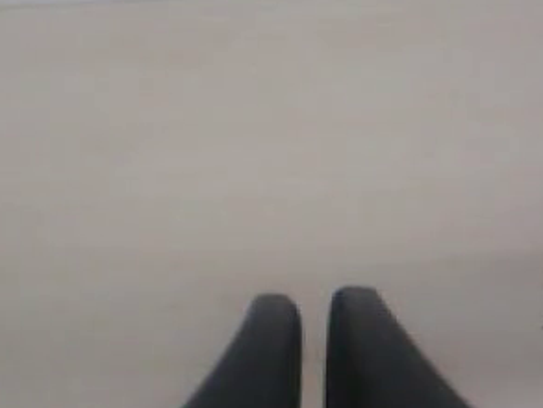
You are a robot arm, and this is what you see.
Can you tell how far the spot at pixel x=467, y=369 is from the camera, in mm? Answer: 360 millimeters.
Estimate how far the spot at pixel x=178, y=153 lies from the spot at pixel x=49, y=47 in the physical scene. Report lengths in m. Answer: 0.18 meters.
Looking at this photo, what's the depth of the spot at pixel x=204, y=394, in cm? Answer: 9 centimeters.
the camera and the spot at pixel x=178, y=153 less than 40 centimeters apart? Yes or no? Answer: No.
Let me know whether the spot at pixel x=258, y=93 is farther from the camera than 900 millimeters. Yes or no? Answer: No.
